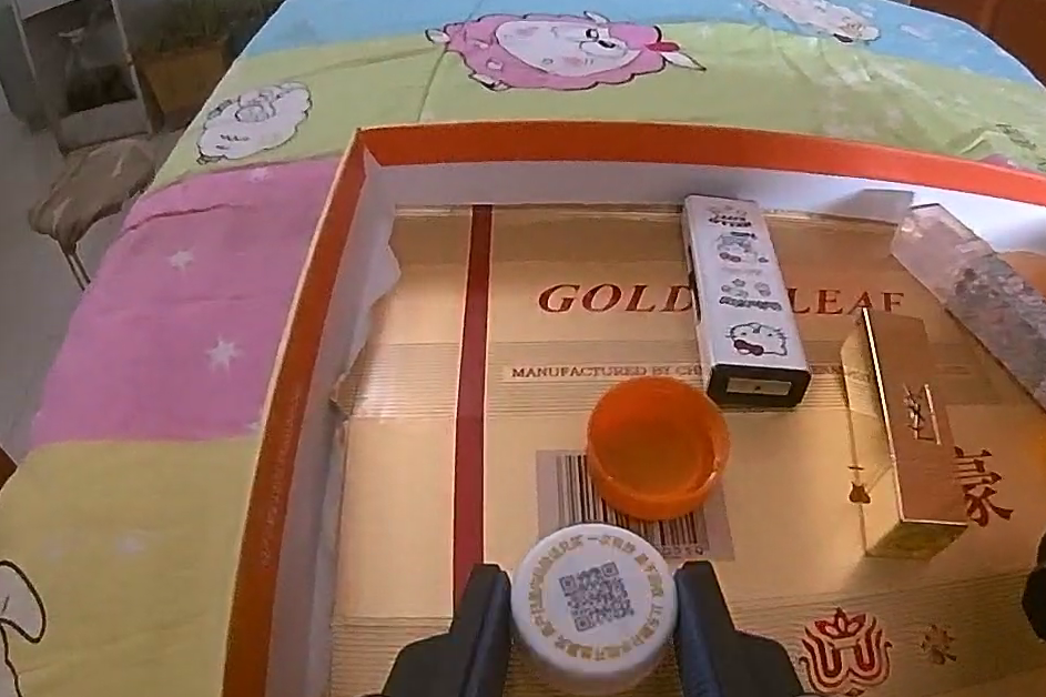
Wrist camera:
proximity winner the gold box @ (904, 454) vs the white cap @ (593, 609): white cap
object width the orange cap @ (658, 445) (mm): 30
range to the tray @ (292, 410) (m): 0.131
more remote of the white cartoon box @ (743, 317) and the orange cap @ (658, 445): white cartoon box
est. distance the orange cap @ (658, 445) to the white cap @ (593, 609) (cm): 4.2
